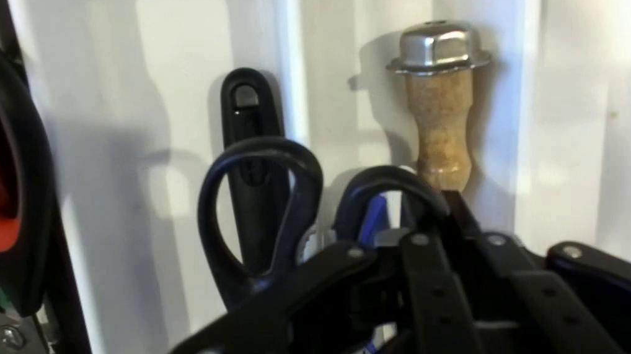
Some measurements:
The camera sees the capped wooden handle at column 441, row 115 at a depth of 7.7 in.
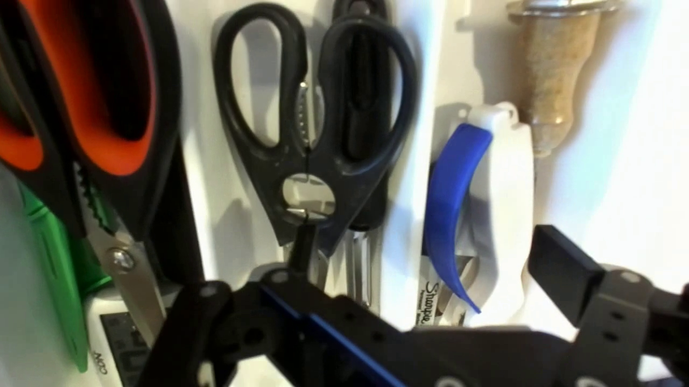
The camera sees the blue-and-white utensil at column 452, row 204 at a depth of 7.2 in.
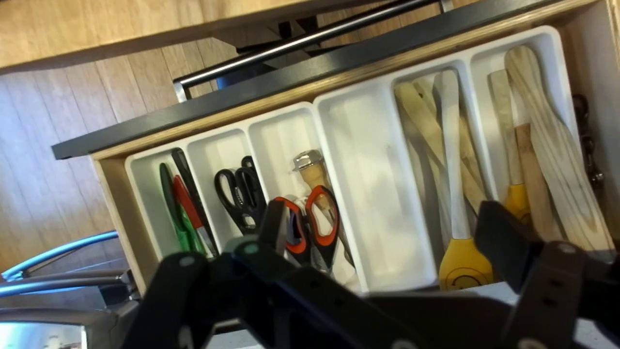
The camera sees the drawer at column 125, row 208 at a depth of 19.3 in.
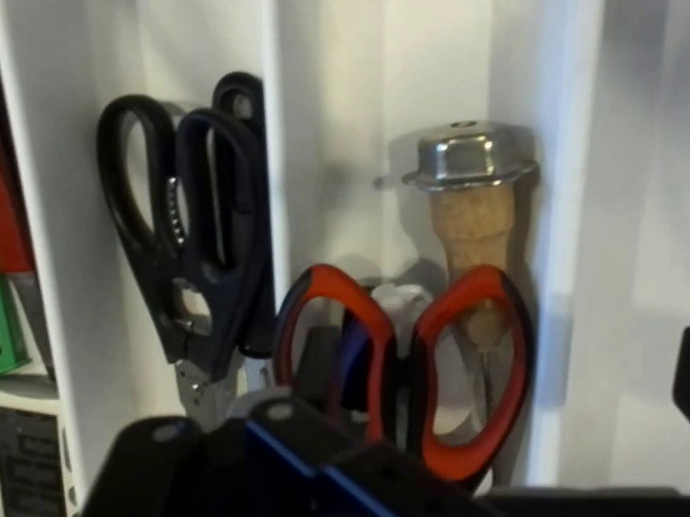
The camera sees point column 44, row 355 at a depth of 11.7 in.
